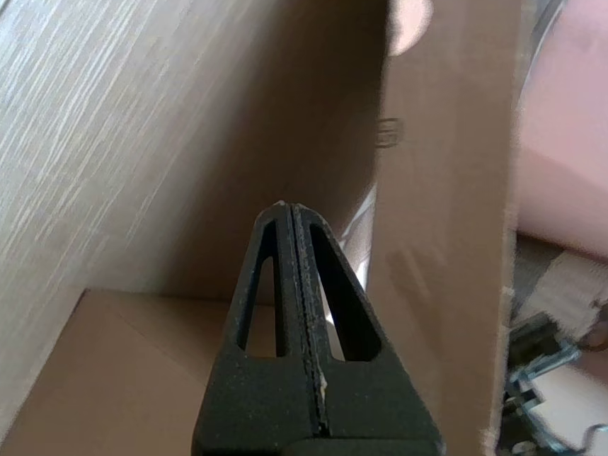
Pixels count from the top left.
Distance from the spot at x=26, y=367 to the spot at x=51, y=208 (mm)? Return JSON.
Answer:
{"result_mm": 75}
Can you estimate how far the spot at x=565, y=81 is from the spot at x=52, y=285 (mm)? Return JSON.
Answer:
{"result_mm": 777}
how far away is the spot at x=75, y=231 from the camera in this shot
Use mm. Return JSON.
Answer:
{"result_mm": 179}
How far would I have to move to get from the spot at x=39, y=302 to the spot at x=172, y=437 in a straight line (mm)? Return JSON.
Answer:
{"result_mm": 77}
What's the distance from my viewpoint to the spot at x=51, y=208 (mm)? Return JSON.
Answer:
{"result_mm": 162}
